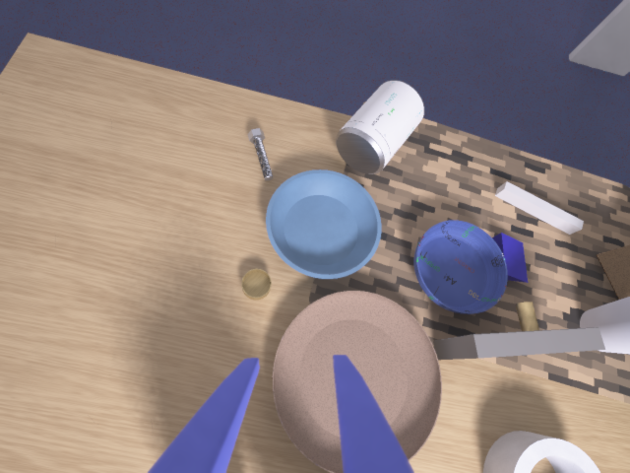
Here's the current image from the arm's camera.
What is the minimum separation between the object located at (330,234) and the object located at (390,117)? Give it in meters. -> 0.03 m
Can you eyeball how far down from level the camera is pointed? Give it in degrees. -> 68 degrees
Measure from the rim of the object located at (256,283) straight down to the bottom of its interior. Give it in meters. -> 0.01 m
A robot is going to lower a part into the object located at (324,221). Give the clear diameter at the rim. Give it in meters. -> 0.13 m
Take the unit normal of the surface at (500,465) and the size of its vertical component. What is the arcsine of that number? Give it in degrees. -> 0 degrees
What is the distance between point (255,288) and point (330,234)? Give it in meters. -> 0.12 m
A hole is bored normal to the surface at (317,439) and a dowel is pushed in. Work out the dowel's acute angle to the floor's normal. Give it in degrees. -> 21 degrees
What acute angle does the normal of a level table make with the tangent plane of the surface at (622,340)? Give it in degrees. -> 7 degrees
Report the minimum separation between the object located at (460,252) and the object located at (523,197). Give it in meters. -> 0.09 m
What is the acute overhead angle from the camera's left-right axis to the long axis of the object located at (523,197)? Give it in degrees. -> 27 degrees
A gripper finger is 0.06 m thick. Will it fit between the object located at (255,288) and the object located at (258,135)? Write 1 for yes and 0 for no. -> 1
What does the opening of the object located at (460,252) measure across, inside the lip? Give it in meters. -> 0.11 m
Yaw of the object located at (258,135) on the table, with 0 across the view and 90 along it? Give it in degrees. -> 73 degrees
